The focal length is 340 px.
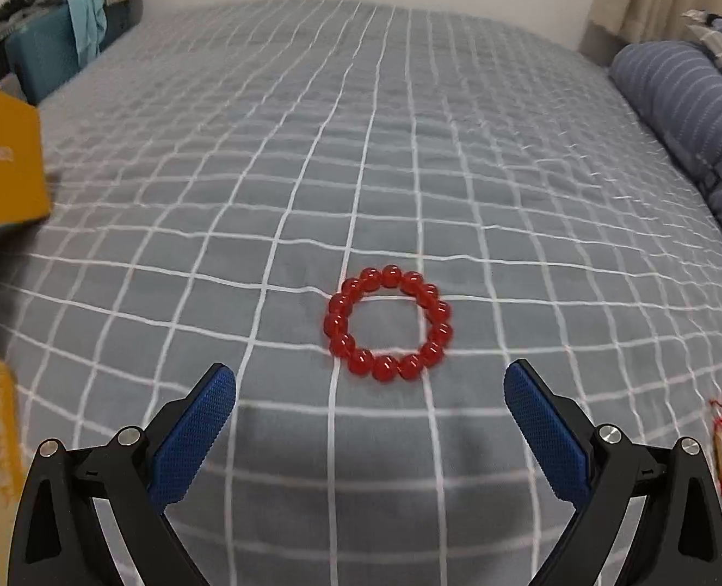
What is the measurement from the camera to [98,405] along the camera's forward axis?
0.14 m

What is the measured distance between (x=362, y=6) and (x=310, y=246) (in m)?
0.84

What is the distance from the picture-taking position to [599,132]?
44.1 cm

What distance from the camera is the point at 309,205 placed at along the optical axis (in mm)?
244

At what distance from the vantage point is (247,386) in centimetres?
15.9

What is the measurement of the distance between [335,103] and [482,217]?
24.8cm

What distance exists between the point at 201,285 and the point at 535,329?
21.1 centimetres

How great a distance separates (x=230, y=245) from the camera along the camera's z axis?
0.21 meters

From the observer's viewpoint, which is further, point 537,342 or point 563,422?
point 537,342

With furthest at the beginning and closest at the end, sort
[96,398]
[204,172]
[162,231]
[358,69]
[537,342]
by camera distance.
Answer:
1. [358,69]
2. [204,172]
3. [162,231]
4. [537,342]
5. [96,398]

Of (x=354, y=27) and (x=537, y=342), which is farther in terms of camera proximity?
(x=354, y=27)

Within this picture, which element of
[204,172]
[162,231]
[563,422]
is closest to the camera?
[563,422]

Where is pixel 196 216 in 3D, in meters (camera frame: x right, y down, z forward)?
(-0.126, -0.057, 0.228)

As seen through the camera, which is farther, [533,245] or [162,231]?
[533,245]

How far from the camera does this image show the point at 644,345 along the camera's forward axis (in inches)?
7.30

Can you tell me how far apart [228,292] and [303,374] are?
7.0 centimetres

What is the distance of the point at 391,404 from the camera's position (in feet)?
0.52

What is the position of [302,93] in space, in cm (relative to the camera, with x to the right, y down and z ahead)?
(-8.1, -26.7, 38.7)

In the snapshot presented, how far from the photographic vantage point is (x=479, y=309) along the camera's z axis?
7.81 inches

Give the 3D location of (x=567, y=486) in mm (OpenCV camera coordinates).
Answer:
(51, 50, 62)

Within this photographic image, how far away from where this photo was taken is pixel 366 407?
0.16 metres

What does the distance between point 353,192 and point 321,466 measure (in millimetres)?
201

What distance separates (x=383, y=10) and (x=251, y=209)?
0.80 m
